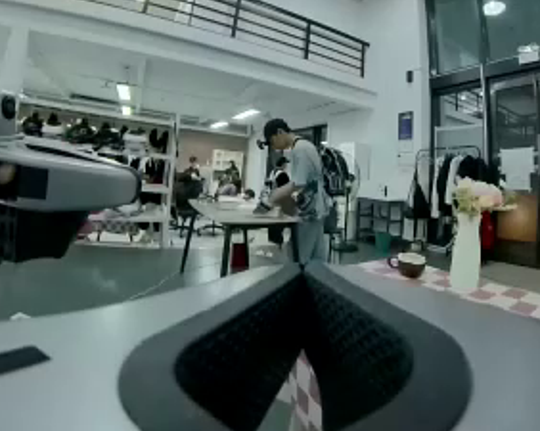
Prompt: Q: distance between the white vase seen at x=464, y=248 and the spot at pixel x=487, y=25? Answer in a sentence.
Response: The direct distance between the white vase seen at x=464, y=248 and the spot at pixel x=487, y=25 works out to 3.82 metres.

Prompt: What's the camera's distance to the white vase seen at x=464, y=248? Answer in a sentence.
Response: The white vase seen at x=464, y=248 appears at a camera distance of 0.78 metres.

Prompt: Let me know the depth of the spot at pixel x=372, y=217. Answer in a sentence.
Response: The spot at pixel x=372, y=217 appears at a camera distance of 4.40 metres.

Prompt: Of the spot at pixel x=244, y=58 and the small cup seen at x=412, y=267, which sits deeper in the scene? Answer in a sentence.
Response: Of the two, the spot at pixel x=244, y=58 and the small cup seen at x=412, y=267, the farther is the spot at pixel x=244, y=58.

